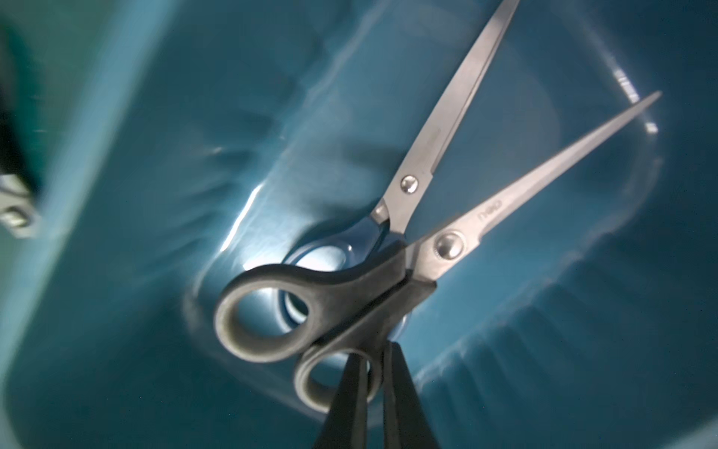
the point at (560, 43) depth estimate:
93 mm
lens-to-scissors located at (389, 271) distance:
78 mm
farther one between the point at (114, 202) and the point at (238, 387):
the point at (238, 387)
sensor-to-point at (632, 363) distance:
90 mm
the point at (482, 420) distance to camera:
118 mm
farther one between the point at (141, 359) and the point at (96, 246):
the point at (141, 359)
